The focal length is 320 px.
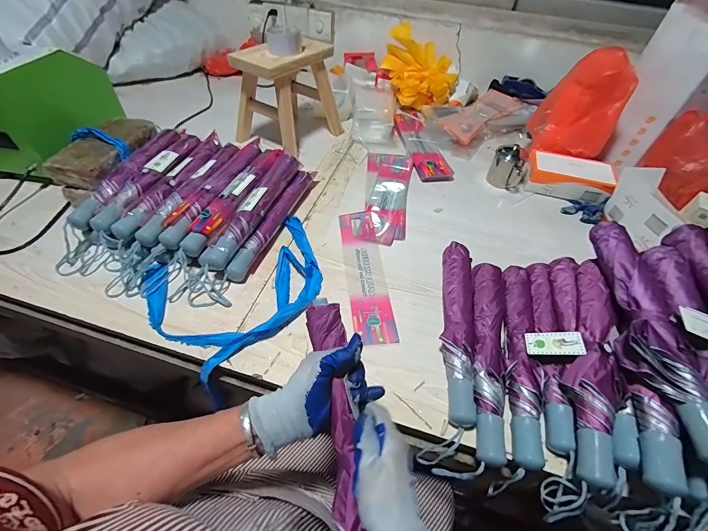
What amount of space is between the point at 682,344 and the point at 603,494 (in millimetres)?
216

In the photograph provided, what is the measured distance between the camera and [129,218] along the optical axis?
612 millimetres

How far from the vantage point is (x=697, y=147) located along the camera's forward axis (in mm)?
738

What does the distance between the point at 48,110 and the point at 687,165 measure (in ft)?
4.807

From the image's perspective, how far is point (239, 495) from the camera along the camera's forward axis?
35.8cm

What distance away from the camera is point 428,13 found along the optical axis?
1049mm

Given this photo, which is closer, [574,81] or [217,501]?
[217,501]

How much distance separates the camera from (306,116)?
103.8 centimetres

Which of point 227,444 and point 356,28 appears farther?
point 356,28

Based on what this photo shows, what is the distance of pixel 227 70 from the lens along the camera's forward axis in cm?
118.8

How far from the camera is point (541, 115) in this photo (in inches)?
33.73

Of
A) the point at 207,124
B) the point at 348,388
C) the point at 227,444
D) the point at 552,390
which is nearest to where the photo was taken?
the point at 227,444

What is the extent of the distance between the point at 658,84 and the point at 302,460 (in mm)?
1096

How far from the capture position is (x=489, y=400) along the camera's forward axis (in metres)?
0.460

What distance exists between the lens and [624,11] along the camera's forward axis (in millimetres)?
1021

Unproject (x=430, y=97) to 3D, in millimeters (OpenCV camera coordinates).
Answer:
(246, -539, 1043)

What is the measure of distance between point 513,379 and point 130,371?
4.340ft

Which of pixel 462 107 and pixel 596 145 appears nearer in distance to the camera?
pixel 596 145

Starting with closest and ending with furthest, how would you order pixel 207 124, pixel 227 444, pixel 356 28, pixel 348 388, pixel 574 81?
pixel 227 444 → pixel 348 388 → pixel 574 81 → pixel 207 124 → pixel 356 28

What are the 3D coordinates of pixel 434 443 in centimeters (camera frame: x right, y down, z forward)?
(11.4, 25.2, 45.9)

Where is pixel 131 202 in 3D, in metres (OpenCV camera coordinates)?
(-0.429, -0.121, 0.625)

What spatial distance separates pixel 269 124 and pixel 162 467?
89.7 centimetres

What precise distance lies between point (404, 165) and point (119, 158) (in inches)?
26.13
